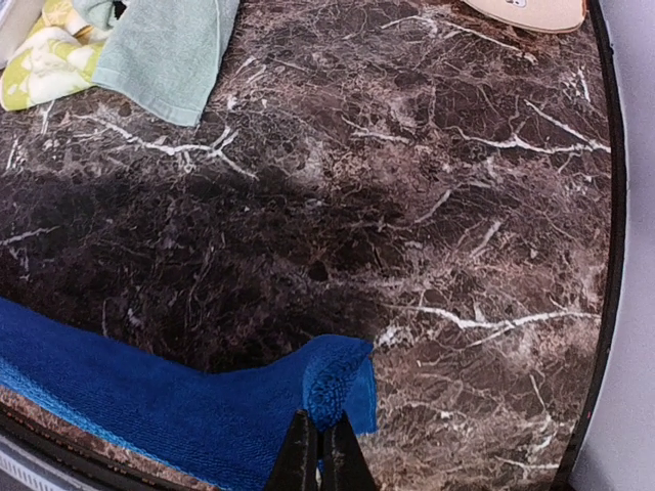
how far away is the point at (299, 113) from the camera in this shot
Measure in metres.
About 0.29 m
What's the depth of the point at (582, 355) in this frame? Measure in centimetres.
About 27 cm
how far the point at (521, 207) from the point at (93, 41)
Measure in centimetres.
About 47 cm
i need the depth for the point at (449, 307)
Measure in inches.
About 11 in
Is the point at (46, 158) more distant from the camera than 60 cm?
No
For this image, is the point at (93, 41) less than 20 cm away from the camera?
No
